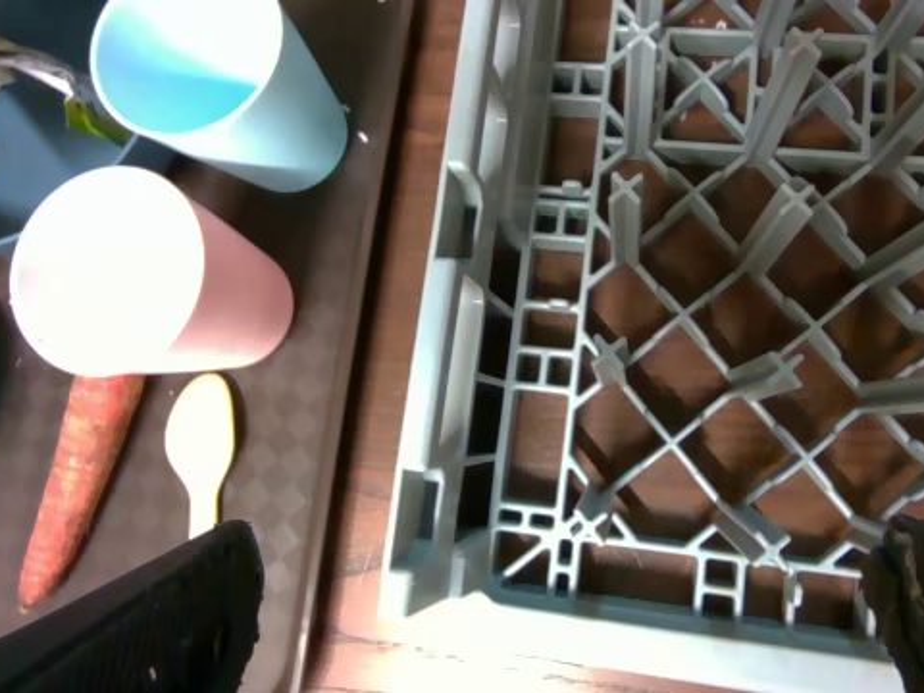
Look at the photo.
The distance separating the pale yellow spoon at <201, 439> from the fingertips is 25.7 centimeters.
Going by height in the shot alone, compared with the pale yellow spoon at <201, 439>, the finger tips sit lower.
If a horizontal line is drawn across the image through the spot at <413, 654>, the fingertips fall above it.
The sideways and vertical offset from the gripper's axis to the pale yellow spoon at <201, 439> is 16.8 centimeters to the left and 9.1 centimeters down.
